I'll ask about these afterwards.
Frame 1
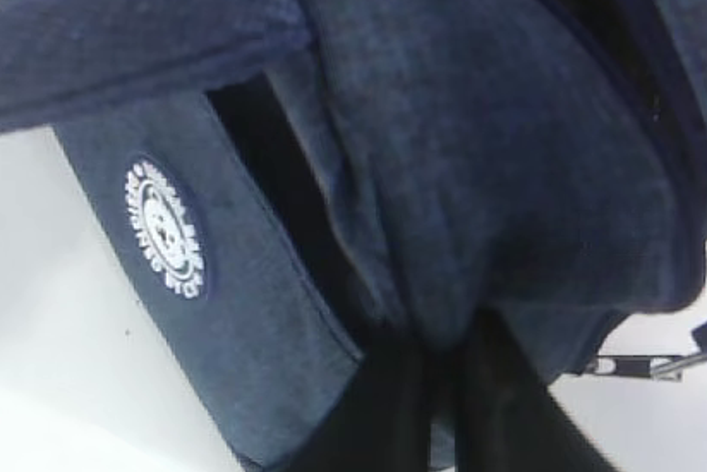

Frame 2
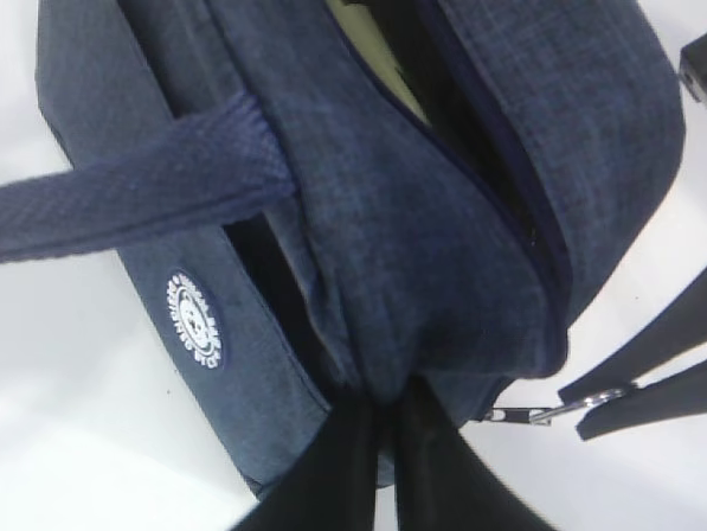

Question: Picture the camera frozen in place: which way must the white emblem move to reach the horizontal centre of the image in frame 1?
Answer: right

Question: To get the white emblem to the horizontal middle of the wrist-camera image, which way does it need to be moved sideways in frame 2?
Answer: right

